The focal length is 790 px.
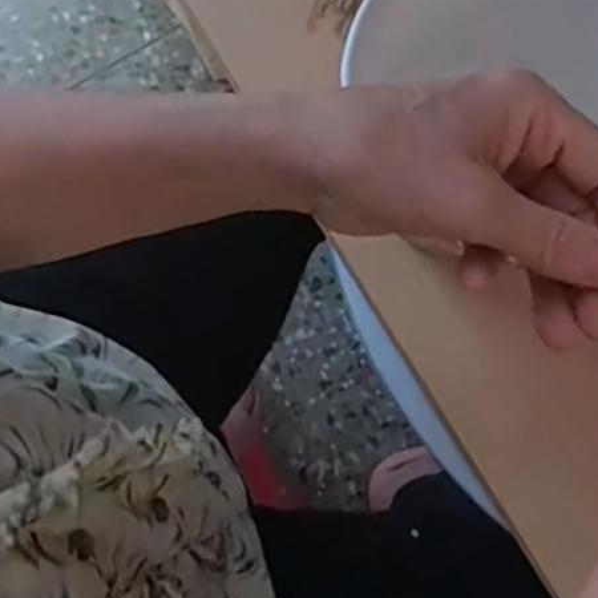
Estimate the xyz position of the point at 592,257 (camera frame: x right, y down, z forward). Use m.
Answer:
(0.102, -0.015, 0.278)

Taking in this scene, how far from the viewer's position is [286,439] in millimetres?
1113

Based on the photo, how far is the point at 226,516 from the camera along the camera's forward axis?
0.446 meters

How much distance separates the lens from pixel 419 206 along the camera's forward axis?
0.883 ft

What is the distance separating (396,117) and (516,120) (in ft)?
0.146

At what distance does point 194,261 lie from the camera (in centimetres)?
76.3

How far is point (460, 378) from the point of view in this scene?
1.798ft

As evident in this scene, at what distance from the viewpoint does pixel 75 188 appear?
31.4 centimetres

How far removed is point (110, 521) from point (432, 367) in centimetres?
27.3

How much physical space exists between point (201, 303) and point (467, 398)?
30.9 centimetres

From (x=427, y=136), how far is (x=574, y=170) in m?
0.060

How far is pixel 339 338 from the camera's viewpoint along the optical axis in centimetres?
111.2

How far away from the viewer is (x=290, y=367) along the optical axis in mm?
1114

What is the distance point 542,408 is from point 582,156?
290 millimetres

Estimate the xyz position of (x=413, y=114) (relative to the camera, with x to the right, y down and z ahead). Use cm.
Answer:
(4.0, -6.4, 26.9)

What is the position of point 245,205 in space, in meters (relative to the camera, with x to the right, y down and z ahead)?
(-0.022, -0.038, 0.319)

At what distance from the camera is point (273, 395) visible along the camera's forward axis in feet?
3.651

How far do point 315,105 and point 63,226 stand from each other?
0.129 m
